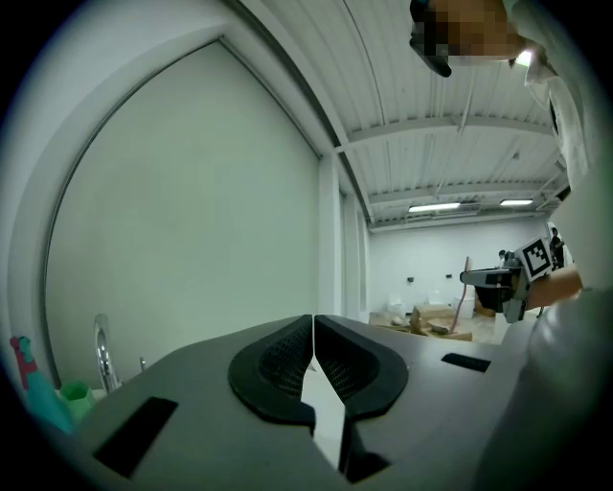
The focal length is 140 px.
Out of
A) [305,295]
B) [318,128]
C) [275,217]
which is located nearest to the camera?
[275,217]

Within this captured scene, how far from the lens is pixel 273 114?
2.986 ft

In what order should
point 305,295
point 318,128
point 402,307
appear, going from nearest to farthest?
point 305,295
point 318,128
point 402,307

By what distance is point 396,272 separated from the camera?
375.4cm

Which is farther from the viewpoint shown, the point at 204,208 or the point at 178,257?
the point at 204,208

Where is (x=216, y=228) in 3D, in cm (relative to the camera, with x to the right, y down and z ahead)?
(-38.5, -6.8, 54.8)

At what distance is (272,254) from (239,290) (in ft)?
0.935

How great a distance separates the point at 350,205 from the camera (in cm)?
243.9

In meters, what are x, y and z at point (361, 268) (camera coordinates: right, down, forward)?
(1.039, 0.456, 2.723)

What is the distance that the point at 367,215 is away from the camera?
142.27 inches

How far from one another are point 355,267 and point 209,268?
2010 mm

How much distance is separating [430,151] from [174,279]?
312.7 cm

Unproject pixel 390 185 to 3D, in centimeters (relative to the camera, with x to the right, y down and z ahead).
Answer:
(166.4, -120.8, 260.1)

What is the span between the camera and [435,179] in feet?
7.298

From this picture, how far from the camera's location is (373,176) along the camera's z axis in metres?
2.402

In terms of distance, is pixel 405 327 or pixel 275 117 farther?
pixel 405 327

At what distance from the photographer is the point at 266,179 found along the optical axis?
83.4cm

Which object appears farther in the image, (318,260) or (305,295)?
(318,260)

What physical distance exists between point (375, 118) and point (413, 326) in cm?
278.7

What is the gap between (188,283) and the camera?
0.428 m

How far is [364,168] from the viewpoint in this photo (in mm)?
2202

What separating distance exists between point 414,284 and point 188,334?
4.684 metres

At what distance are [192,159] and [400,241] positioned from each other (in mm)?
4715
